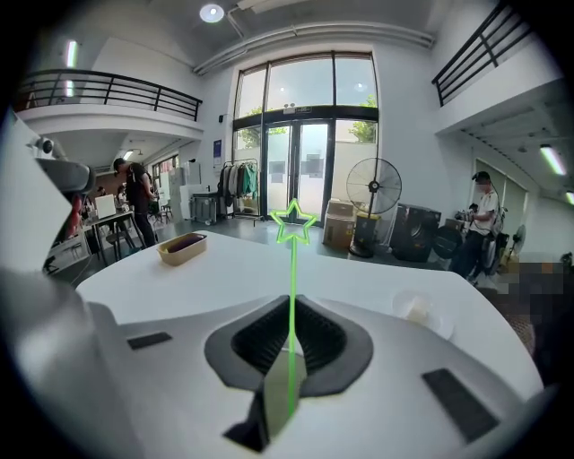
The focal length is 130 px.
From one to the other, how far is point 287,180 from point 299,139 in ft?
3.254

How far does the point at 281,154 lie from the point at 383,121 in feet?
7.556

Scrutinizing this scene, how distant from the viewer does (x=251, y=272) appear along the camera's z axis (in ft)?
1.183

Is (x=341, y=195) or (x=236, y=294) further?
(x=341, y=195)

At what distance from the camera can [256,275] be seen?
1.152 feet

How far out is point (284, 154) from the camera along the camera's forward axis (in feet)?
9.667

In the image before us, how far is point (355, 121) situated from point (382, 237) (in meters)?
2.466

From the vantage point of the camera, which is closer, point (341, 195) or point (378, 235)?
point (378, 235)

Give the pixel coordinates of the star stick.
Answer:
[291, 270]

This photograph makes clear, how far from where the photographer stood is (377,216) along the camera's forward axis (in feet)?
7.264

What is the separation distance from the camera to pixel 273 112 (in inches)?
104.09

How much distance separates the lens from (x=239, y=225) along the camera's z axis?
10.364 feet

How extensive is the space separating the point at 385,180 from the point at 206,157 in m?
4.285

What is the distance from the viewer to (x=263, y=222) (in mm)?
3374

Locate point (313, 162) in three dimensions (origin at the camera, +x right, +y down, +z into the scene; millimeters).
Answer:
(461, -1446, 2815)

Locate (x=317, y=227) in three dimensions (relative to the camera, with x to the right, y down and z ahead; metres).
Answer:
(0.579, -0.010, 3.177)

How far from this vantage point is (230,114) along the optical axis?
110.69 inches

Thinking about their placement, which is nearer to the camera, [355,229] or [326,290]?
[326,290]
